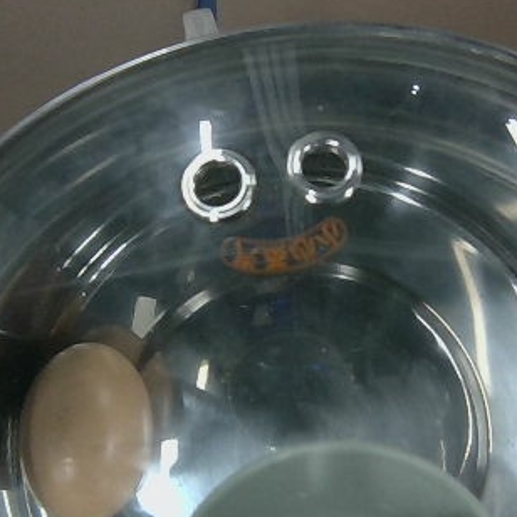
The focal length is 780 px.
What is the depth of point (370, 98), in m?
0.20
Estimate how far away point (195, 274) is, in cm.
25.0
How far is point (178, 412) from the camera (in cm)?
26.1
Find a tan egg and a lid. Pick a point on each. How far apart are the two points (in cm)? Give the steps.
Tan egg: pixel (88, 422), depth ~ 24.0 cm
Lid: pixel (405, 239), depth ~ 24.6 cm
Offset across the image ~ 11.4 cm
Depth offset = 24.6 - 24.0 = 0.6 cm
Distance = sqrt(offset across the image**2 + depth offset**2) = sqrt(11.4**2 + 0.6**2) = 11.4 cm
